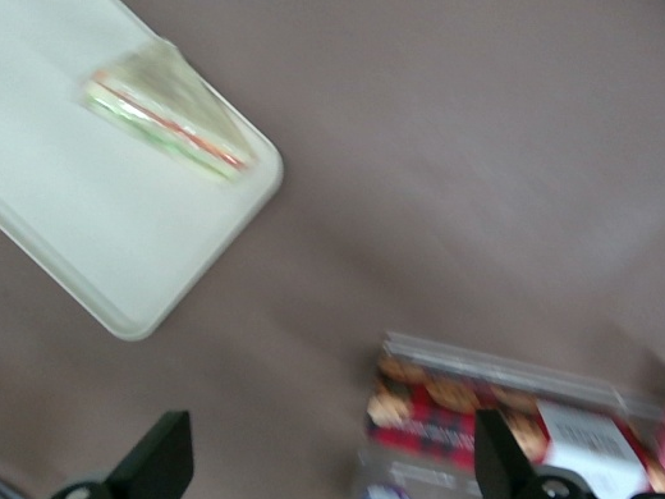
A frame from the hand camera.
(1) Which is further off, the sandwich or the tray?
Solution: tray
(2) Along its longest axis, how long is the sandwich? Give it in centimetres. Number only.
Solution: 13.8
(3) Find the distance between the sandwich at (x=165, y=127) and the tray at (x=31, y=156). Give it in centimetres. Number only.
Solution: 20.4
